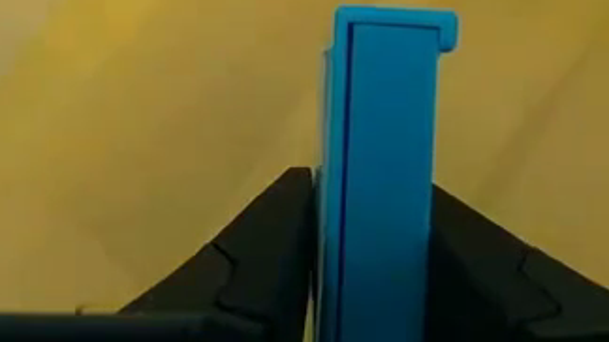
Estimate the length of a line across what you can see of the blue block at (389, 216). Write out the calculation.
Real size ≈ 1.5 cm
Opposite edges: (320, 210), (429, 220)
Size in pixels = √((429 − 320)² + (220 − 210)²) = 109 px
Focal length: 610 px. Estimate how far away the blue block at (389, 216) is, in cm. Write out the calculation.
Distance = focal length × real size ÷ size in pixels = 610 × 1.5 ÷ 109 = 8.4 cm
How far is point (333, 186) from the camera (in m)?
0.080
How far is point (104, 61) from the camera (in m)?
0.151
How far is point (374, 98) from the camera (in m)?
0.080
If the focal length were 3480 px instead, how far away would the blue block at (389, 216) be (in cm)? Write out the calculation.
Distance = focal length × real size ÷ size in pixels = 3480 × 1.5 ÷ 109 = 47.9 cm
